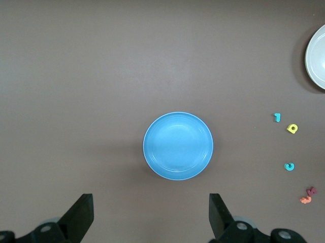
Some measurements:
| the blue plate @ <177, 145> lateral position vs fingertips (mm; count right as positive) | 48 |
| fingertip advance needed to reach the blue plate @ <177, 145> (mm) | 405 |
